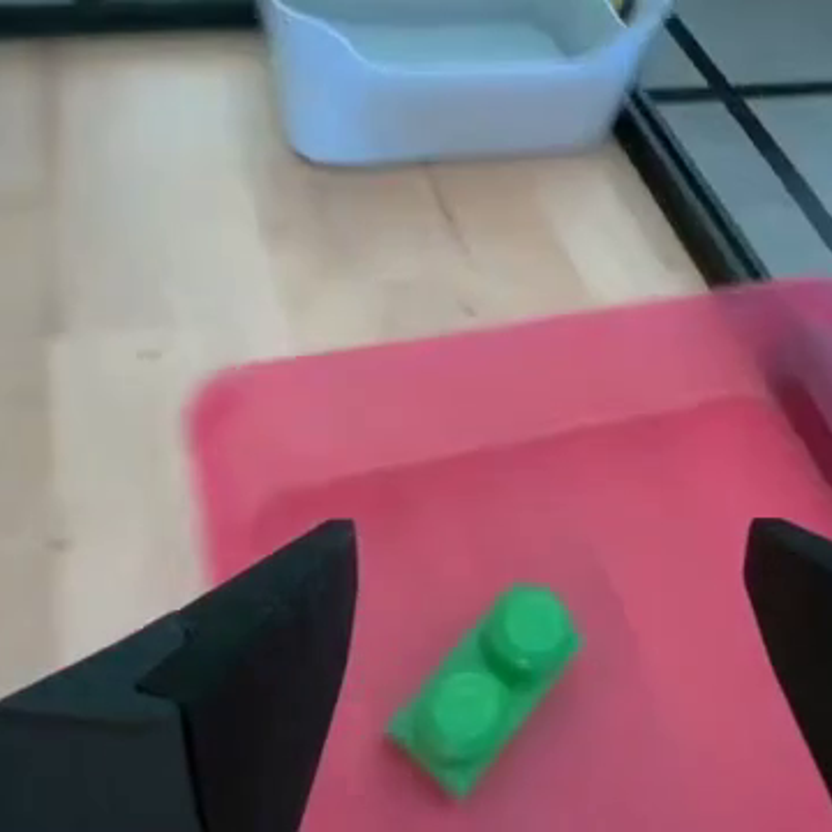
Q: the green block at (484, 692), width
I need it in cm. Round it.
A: 3 cm
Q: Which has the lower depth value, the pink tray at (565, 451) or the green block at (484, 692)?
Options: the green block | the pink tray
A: the green block
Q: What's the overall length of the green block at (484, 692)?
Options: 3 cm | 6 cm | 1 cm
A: 6 cm
